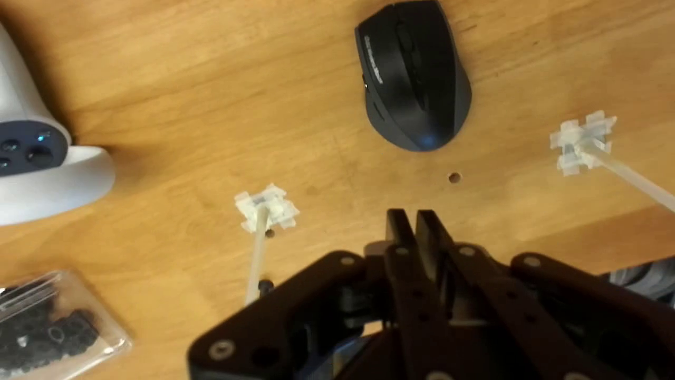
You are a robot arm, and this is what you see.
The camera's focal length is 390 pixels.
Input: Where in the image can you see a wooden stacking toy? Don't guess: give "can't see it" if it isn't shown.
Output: can't see it
